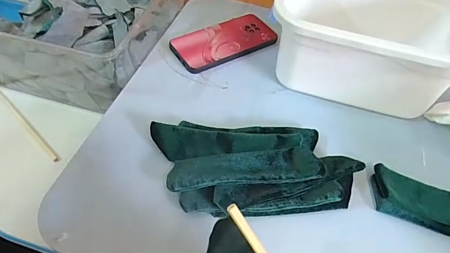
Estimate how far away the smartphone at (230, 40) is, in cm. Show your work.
Opposite edges: (177, 58), (270, 27)
Actual size across the view: about 15.4 cm
Apparent size = sqrt((270 - 177)^2 + (58 - 27)^2) = 98 px
Focal length: about 340 px
Depth = focal length * actual size / apparent size = 340 * 15.4 / 98 = 53.4 cm
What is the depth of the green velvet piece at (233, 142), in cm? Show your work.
Opposite edges: (151, 139), (318, 139)
Actual size across the view: about 20.5 cm
Apparent size = 318 - 151 = 167 px
Depth = focal length * actual size / apparent size = 340 * 20.5 / 167 = 41.7 cm
